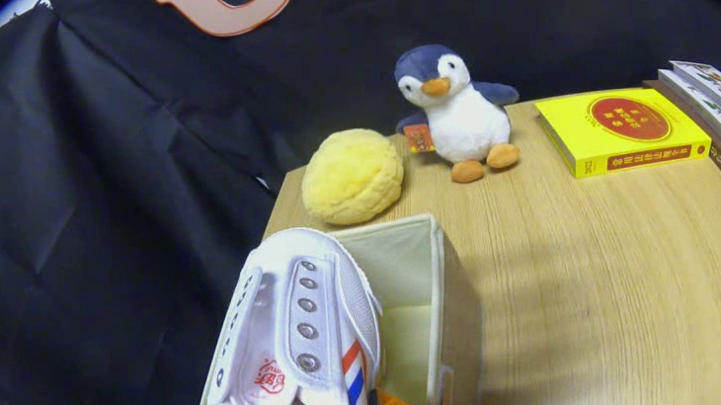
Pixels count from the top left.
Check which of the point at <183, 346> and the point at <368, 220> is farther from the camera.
The point at <183, 346>
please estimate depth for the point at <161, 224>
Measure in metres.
0.830 m
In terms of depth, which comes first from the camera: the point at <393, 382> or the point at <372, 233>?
The point at <372, 233>
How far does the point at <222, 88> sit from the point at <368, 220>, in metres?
0.633 m
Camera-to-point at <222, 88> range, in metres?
0.789 m
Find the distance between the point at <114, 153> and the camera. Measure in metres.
0.712 m
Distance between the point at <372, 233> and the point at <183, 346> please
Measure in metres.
0.769 m
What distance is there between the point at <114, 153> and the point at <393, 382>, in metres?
0.928 m
